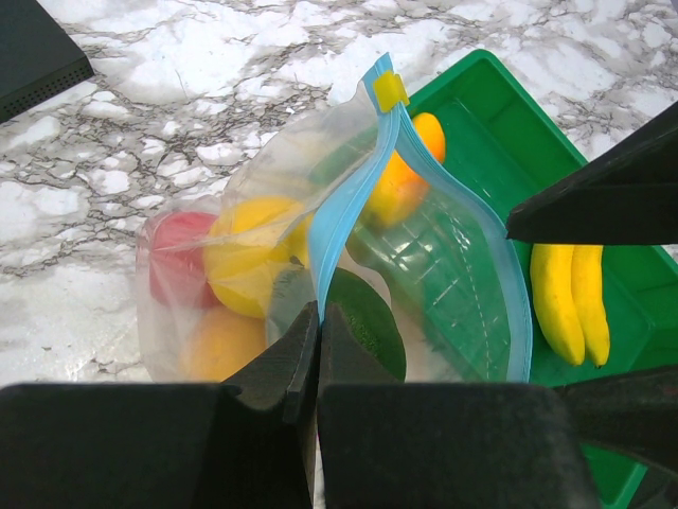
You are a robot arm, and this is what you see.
> If a text caption were centered exactly between the red apple and the yellow slider, on which side of the caption would the yellow slider be: right or left?
Right.
> Which image direction, left or right, takes a centred tool toward the red apple?
Left.
> Moving rightward in the image from the yellow fruit at 254,249, is the gripper heading away from or toward the yellow slider?
Toward.
